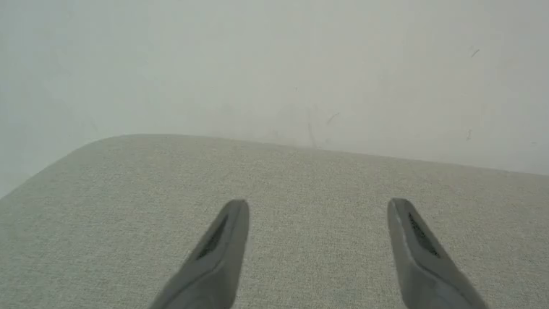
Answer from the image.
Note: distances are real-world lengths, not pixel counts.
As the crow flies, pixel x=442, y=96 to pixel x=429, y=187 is 243 millimetres.
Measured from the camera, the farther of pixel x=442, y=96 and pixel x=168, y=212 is pixel x=442, y=96.
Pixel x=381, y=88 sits 550 millimetres from the camera.
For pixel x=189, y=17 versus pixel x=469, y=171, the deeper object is pixel x=189, y=17.
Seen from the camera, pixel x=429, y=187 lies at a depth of 352 millimetres.
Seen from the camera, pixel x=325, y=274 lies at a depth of 253 millimetres.
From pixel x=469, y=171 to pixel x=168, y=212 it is 319 millimetres.
